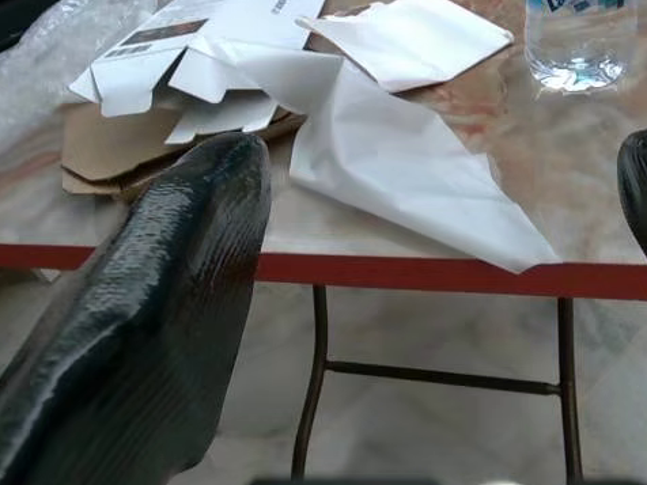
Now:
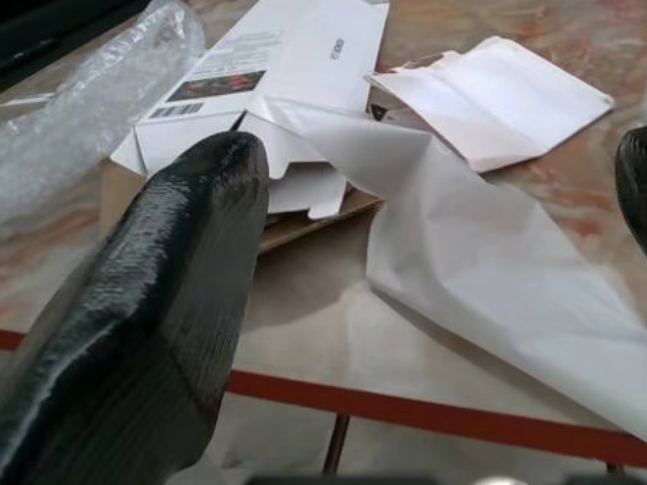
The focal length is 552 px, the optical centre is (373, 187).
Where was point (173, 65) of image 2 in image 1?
[128, 20]
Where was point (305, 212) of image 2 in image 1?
[240, 131]
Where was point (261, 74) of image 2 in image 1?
[204, 21]
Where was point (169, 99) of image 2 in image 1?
[122, 44]
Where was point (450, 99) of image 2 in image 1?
[369, 37]
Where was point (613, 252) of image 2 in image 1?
[491, 144]
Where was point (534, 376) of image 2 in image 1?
[412, 228]
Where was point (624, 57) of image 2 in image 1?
hidden
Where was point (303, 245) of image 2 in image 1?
hidden
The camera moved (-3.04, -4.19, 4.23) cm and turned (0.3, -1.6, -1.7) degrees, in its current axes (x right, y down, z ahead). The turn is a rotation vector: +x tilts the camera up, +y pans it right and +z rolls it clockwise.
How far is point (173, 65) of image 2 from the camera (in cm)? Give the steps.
Same point in image 1: (128, 20)
Lens distortion: small
Corrected for the turn = (128, 20) rotated by (-0.3, 1.6, 1.7) degrees = (152, 18)
Disparity in y = 18 - 65 = -47 px
Pixels from centre = 18 - 187 = -169 px
Depth = (focal length * move down - pixels from centre * move ahead) / disparity = (552 * (-4.19) - (-169) * 4.23) / (-47) = (-2312.88 - (-714.87)) / (-47) = -1598.01 / (-47) = 34.0 cm
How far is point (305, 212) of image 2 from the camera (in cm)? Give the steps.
Same point in image 1: (240, 131)
Lens distortion: small
Corrected for the turn = (240, 131) rotated by (-0.3, 1.6, 1.7) degrees = (258, 131)
Disparity in y = 131 - 212 = -81 px
Pixels from centre = 131 - 187 = -56 px
Depth = (focal length * move down - pixels from centre * move ahead) / disparity = (552 * (-4.19) - (-56) * 4.23) / (-81) = (-2312.88 - (-236.88)) / (-81) = -2076 / (-81) = 25.6 cm
